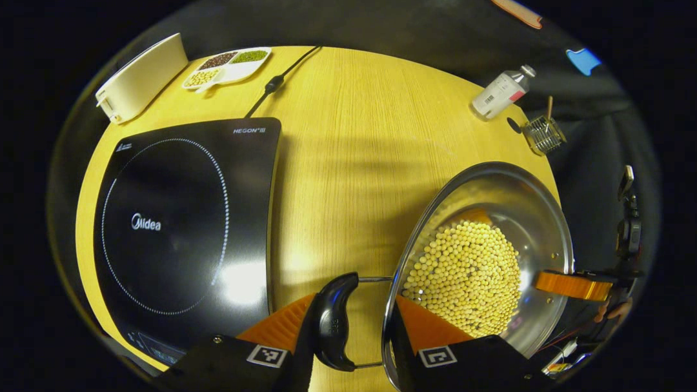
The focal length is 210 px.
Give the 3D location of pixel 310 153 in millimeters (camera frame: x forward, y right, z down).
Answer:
(230, -44, -55)

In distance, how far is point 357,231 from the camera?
209 millimetres

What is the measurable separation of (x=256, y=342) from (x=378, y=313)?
5.95 inches

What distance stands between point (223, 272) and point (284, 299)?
2.85 inches

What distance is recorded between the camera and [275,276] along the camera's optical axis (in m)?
0.179

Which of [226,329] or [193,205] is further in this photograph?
[193,205]

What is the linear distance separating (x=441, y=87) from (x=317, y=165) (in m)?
0.331

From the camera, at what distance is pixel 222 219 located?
145 mm

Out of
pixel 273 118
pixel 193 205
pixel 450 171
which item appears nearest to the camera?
pixel 193 205

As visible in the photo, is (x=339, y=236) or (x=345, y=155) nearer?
(x=339, y=236)

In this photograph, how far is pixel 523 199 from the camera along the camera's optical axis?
0.169 m

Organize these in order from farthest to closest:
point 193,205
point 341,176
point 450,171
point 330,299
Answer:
point 450,171 → point 341,176 → point 193,205 → point 330,299

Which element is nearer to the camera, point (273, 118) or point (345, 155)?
point (273, 118)

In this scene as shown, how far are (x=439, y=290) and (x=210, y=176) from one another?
0.245 m

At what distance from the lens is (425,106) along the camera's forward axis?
11.86 inches

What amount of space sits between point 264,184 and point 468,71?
52.9cm

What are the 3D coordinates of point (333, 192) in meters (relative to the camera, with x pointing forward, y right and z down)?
(0.219, -0.015, -0.004)

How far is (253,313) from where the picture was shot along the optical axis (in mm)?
124

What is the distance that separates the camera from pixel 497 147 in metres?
0.311

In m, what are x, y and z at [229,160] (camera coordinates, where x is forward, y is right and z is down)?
(0.163, -0.107, -0.039)

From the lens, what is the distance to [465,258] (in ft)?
0.587

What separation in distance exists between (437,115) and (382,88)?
10.3 centimetres

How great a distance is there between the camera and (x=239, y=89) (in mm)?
253
